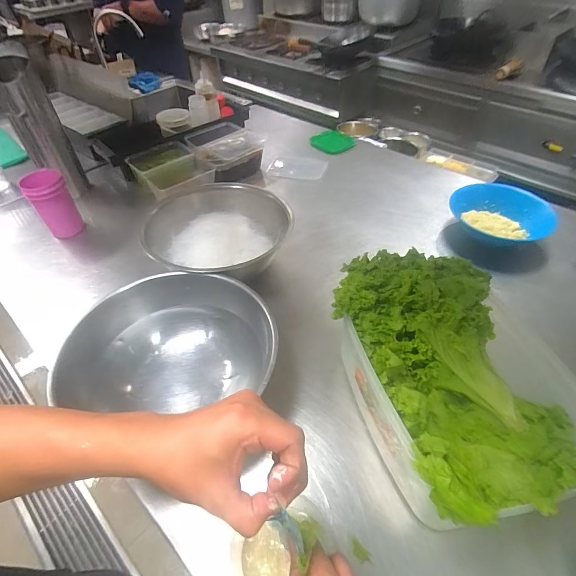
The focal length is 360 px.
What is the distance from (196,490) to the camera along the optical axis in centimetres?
24.1

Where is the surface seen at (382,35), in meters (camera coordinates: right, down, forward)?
(0.563, -1.506, 2.132)

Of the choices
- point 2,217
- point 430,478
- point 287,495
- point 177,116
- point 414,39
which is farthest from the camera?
point 414,39

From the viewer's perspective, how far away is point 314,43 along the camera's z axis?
2.180m

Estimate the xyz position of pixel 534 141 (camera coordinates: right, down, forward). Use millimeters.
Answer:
(1168, -695, 1690)

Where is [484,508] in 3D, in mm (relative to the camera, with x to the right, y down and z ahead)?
(189, 212, 344)

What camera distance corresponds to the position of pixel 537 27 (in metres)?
1.861

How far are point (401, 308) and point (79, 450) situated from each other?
1.276ft

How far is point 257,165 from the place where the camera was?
106.5 centimetres

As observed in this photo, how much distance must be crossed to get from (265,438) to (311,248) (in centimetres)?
64.0

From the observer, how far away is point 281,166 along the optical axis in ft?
3.589

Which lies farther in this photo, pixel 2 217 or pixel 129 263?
pixel 2 217

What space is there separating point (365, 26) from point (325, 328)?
235.6 cm

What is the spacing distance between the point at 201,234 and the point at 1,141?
1.004m

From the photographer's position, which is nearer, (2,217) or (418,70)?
(2,217)

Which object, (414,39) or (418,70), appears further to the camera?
(414,39)

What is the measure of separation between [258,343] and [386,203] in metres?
0.545

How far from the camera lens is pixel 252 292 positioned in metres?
0.604

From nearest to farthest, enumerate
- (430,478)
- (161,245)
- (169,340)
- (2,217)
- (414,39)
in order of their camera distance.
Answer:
(430,478)
(169,340)
(161,245)
(2,217)
(414,39)

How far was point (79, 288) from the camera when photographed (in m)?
0.800

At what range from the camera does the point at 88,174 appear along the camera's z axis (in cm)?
112.9

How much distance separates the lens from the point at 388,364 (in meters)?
0.441

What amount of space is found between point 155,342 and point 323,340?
0.295 m
